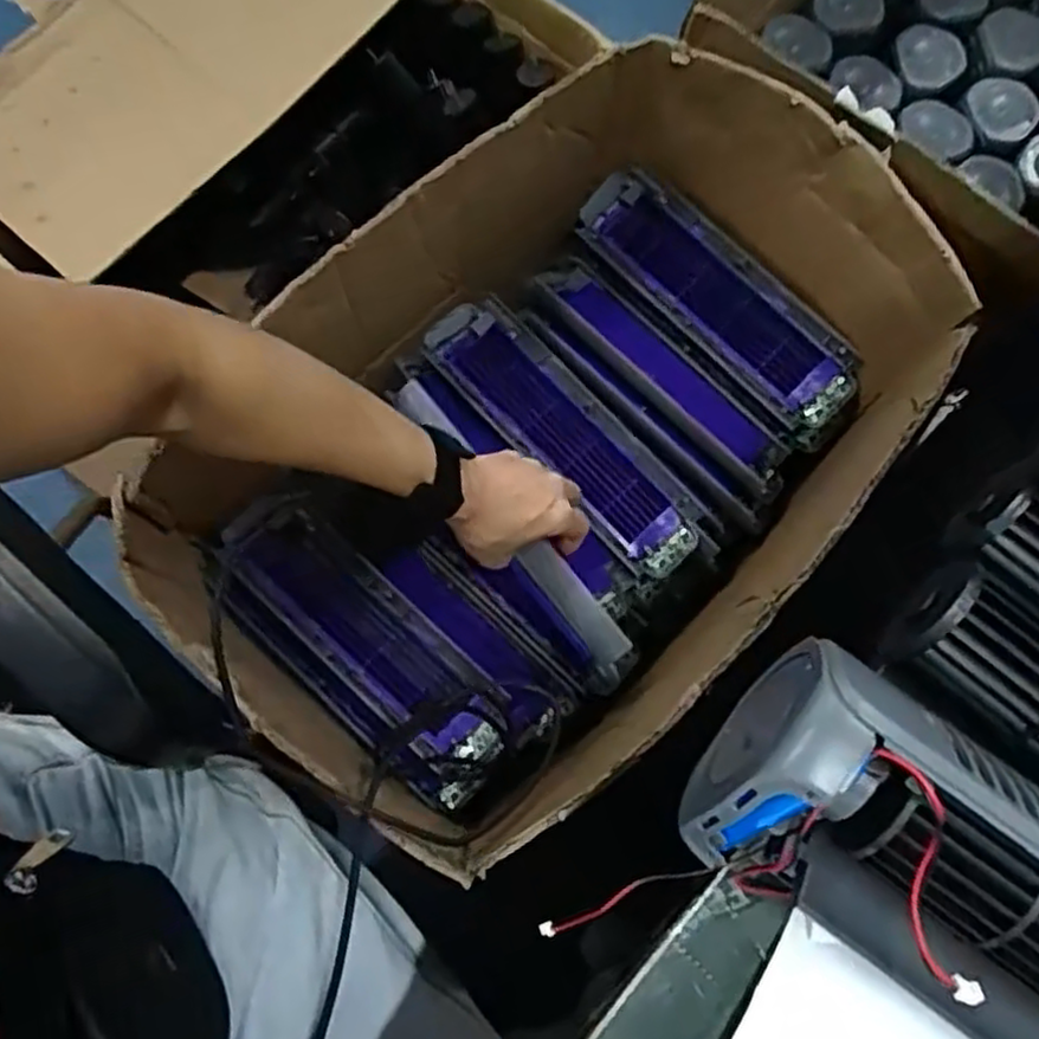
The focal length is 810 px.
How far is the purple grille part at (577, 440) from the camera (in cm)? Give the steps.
Opposite edges: (450, 313), (686, 559)
Real size ≈ 29.4 cm
Size in pixels = sqrt((686 - 450)^2 + (559 - 313)^2) = 341 px
Distance from the camera = focal length * real size / size in pixels = 810 * 29.4 / 341 = 69.8 cm
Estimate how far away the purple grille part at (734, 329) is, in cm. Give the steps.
Opposite edges: (603, 183), (842, 411)
Real size ≈ 30.3 cm
Size in pixels = sqrt((842 - 603)^2 + (411 - 183)^2) = 330 px
Distance from the camera = focal length * real size / size in pixels = 810 * 30.3 / 330 = 74.4 cm
